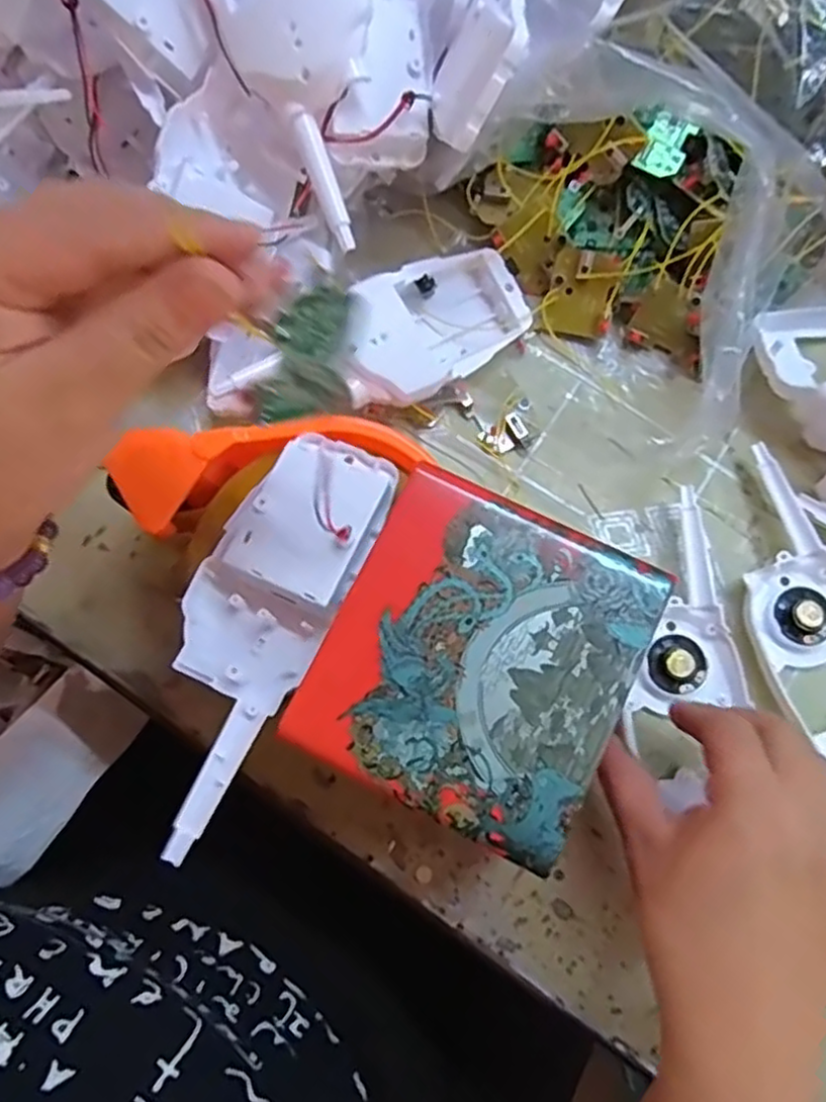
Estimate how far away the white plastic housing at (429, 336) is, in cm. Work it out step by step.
Edge pixels: (348, 359), (524, 298)
Real span: about 9.5 cm
Span in pixels = sqrt((524 - 348)^2 + (359 - 298)^2) = 186 px
Focal length: about 700 px
Depth = focal length * real span / span in pixels = 700 * 9.5 / 186 = 35.8 cm
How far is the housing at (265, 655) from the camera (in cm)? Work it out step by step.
Edge pixels: (372, 454), (163, 859)
Real span: about 17.9 cm
Span in pixels = sqrt((372 - 163)^2 + (859 - 454)^2) = 456 px
Depth = focal length * real span / span in pixels = 700 * 17.9 / 456 = 27.5 cm
